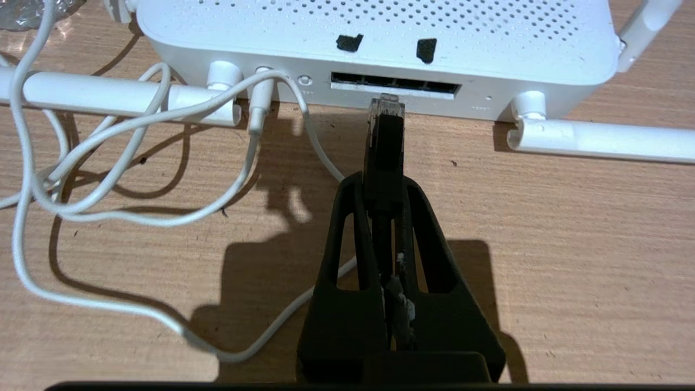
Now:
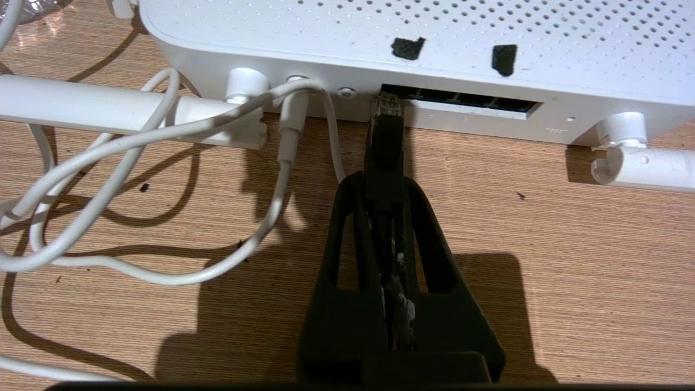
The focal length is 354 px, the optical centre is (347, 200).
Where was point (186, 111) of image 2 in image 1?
[176, 96]
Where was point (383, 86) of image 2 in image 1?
[333, 73]
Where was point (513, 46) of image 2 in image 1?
[434, 40]
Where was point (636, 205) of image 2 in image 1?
[549, 169]
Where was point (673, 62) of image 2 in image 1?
[562, 50]
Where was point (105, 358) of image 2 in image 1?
[115, 293]
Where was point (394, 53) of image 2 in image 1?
[338, 47]
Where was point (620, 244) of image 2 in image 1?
[535, 201]
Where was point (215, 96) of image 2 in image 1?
[198, 84]
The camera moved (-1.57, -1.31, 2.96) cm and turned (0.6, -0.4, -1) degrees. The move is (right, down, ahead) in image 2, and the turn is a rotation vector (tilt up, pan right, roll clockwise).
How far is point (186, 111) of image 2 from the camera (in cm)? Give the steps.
Same point in image 1: (176, 96)
Lens distortion: small
With the camera's turn undone = (176, 96) rotated by (-0.6, 0.4, 1) degrees = (181, 97)
Shift in y = 97 - 111 = -14 px
Pixels from centre = 97 - 200 = -103 px
Depth = (focal length * move down - pixels from centre * move ahead) / shift = (354 * (-1.31) - (-103) * 2.96) / (-14) = (-463.74 - (-304.88)) / (-14) = -158.86 / (-14) = 11.3 cm
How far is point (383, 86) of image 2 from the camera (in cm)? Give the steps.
Same point in image 1: (333, 73)
Lens distortion: small
With the camera's turn undone = (333, 73) rotated by (-0.6, 0.4, 1) degrees = (338, 77)
Shift in x = 338 - 383 = -45 px
Pixels from centre = 338 - 347 = -9 px
Depth = (focal length * move right - pixels from centre * move ahead) / shift = (354 * (-1.57) - (-9) * 2.96) / (-45) = (-555.78 - (-26.64)) / (-45) = -529.14 / (-45) = 11.8 cm
